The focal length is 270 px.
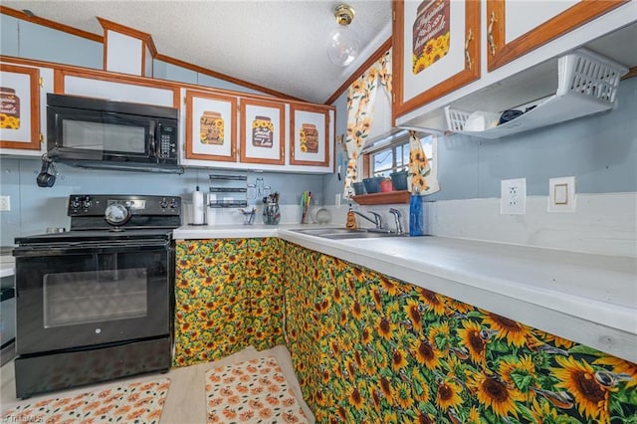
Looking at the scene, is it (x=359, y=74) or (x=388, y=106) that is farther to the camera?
(x=359, y=74)

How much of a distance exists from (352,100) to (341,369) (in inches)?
71.9

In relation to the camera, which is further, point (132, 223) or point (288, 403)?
point (132, 223)

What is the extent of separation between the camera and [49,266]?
1560 mm

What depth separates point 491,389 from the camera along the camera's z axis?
1.65 ft

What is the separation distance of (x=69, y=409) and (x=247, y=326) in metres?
1.01

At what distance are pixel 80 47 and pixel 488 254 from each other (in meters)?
3.22

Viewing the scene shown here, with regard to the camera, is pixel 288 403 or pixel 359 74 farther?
pixel 359 74

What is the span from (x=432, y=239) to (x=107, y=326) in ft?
6.31

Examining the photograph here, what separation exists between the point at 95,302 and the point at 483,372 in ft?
6.64

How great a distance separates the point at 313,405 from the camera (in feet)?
4.58

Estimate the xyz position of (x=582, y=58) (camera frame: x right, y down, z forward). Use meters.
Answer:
(0.65, -0.38, 0.67)

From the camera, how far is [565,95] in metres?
0.69

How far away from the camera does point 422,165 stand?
1435mm

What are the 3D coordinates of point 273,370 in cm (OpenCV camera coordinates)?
(-30, 106, 181)

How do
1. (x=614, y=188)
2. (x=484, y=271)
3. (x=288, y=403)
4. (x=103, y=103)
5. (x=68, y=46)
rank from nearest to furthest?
(x=484, y=271)
(x=614, y=188)
(x=288, y=403)
(x=103, y=103)
(x=68, y=46)

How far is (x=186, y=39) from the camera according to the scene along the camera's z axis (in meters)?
2.10

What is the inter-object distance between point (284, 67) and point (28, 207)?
2297 millimetres

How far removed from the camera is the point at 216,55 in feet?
7.36

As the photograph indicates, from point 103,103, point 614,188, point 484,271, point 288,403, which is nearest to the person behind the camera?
point 484,271

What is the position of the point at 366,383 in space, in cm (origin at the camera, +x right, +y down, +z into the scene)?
(16, 58, 91)

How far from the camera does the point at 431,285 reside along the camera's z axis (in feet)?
2.08

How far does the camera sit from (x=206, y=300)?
74.3 inches
